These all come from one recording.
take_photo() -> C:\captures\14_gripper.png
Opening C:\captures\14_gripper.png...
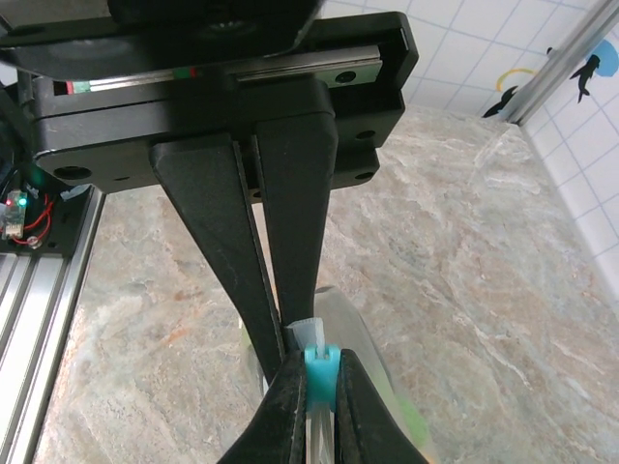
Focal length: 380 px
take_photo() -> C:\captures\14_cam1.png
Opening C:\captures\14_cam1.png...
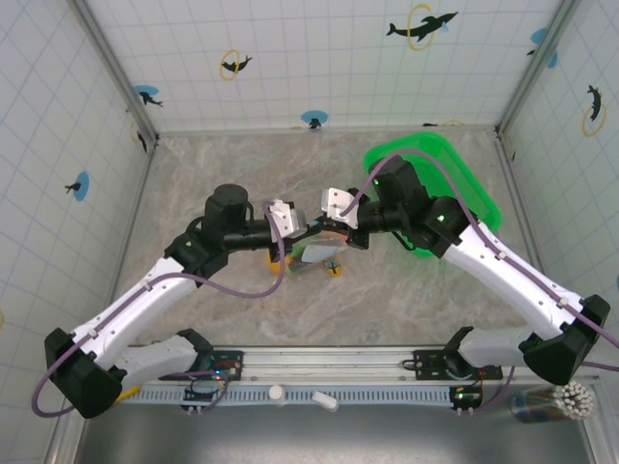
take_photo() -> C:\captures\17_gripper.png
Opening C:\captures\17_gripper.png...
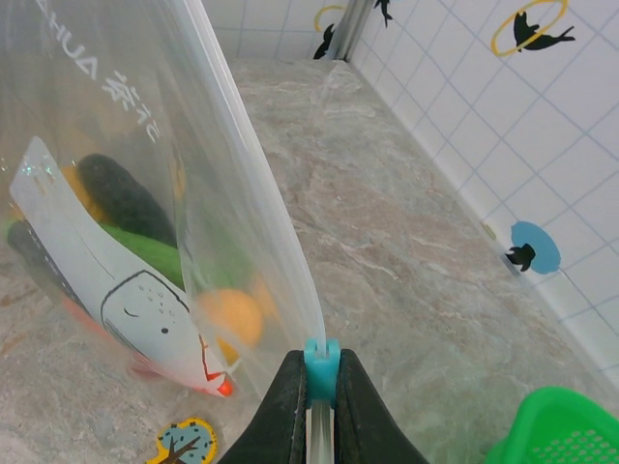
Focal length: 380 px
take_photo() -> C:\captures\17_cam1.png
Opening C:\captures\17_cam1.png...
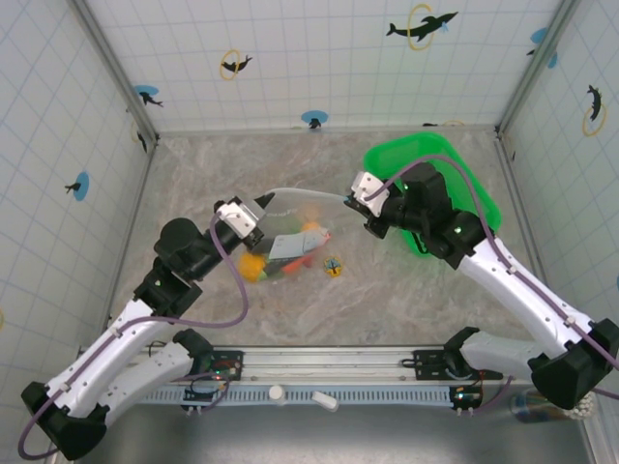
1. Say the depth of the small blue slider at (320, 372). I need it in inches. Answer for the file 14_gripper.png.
I'd estimate 3.4 in.
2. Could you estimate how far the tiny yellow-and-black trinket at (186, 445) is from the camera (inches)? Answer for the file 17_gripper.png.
I'd estimate 12.1 in.
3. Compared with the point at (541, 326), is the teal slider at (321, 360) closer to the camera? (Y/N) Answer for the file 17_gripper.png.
Y.
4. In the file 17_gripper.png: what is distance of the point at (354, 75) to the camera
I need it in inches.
Roughly 31.0 in.
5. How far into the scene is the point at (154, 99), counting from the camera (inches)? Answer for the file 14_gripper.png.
3.5 in from the camera.
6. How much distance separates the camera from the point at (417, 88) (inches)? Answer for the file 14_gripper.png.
Roughly 29.4 in from the viewpoint.
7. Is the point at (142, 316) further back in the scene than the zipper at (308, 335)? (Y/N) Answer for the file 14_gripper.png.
Y.
